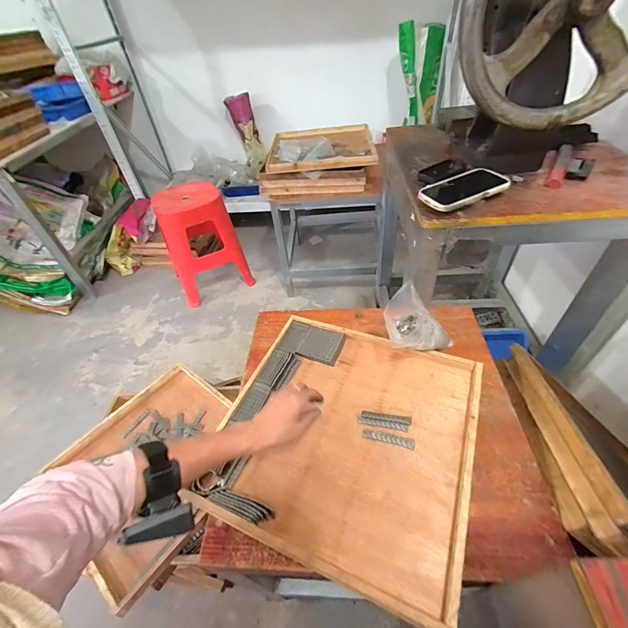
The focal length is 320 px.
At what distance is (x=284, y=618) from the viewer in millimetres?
779

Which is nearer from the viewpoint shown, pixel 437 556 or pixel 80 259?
pixel 437 556

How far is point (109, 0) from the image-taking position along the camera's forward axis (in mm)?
1568

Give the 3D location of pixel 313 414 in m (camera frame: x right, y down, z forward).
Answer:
(-0.001, 0.154, 0.492)

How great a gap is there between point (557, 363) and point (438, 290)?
0.718 m

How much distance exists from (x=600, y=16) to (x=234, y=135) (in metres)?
1.946

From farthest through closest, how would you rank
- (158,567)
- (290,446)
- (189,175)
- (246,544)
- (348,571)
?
(189,175) > (158,567) > (290,446) > (246,544) > (348,571)

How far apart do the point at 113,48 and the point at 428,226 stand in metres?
1.988

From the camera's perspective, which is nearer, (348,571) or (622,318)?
(348,571)

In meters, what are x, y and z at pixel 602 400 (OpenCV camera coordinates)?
(0.765, 0.229, 0.855)

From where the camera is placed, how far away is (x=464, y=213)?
24.07 inches

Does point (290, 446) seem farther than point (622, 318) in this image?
No

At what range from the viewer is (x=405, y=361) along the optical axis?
636 mm

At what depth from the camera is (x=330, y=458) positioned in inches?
20.26

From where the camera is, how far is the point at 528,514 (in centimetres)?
44.8

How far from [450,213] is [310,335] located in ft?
1.206

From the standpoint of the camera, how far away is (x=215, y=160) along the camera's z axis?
201.3 centimetres

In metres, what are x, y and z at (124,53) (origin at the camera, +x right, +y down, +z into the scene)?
(-0.990, -1.364, 1.689)

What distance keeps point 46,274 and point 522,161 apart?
1.959 metres

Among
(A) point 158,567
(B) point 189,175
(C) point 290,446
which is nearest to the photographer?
(C) point 290,446

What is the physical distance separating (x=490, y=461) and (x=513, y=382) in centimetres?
24.2

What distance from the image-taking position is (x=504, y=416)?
1.819 feet

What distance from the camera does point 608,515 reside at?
377mm
